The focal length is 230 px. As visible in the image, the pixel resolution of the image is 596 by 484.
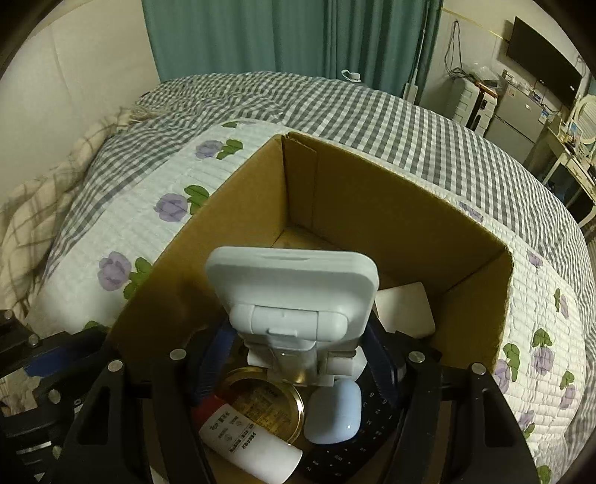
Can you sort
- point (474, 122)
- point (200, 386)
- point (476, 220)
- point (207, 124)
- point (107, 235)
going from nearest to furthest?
1. point (200, 386)
2. point (107, 235)
3. point (476, 220)
4. point (207, 124)
5. point (474, 122)

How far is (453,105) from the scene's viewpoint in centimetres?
112.2

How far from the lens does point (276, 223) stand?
0.214 m

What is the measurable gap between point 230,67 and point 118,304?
51.65 inches

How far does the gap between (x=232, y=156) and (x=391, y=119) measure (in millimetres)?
291

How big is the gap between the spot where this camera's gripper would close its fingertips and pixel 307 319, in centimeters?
5.0

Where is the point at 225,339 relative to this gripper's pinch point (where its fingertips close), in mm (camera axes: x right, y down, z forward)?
(-34, 5, -33)

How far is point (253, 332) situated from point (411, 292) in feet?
0.488

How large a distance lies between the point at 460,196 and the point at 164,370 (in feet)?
1.175

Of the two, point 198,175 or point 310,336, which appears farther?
point 198,175

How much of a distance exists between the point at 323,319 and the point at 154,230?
20.0 centimetres

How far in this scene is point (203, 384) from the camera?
0.069m

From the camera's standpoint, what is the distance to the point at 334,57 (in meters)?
1.455

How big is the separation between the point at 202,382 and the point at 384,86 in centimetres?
225.9

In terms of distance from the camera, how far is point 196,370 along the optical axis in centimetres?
6.8

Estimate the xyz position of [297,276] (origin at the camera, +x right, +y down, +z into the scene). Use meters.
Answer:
(0.000, 0.009, 0.074)

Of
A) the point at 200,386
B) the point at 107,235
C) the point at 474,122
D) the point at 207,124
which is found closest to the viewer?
the point at 200,386

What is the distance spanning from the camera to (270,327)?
0.270 feet

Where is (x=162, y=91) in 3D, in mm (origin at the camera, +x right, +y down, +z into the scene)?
(-434, -510, 513)

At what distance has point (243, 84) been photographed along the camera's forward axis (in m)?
0.451

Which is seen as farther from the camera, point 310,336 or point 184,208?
point 184,208

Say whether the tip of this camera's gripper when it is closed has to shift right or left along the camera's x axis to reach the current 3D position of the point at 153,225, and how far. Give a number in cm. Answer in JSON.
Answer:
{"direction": "left", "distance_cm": 14.9}

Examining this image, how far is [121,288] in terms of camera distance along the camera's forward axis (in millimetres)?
168

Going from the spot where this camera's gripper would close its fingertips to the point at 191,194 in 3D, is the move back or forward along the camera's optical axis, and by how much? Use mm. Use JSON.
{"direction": "forward", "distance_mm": 93}

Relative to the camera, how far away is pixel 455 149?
0.309 meters

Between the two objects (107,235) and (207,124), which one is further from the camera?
(207,124)

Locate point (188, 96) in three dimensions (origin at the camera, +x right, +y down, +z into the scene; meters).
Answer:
(-0.276, -0.391, 0.441)
